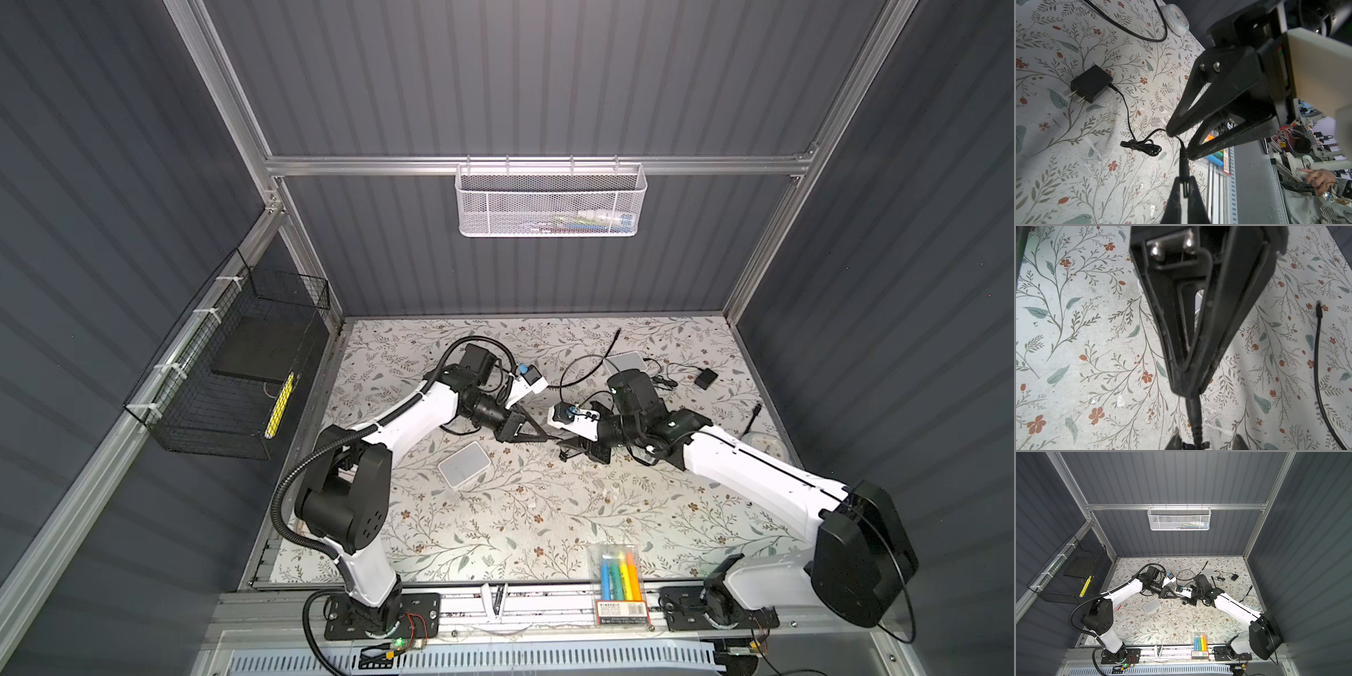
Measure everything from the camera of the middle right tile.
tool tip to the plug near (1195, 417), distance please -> 15 mm away.
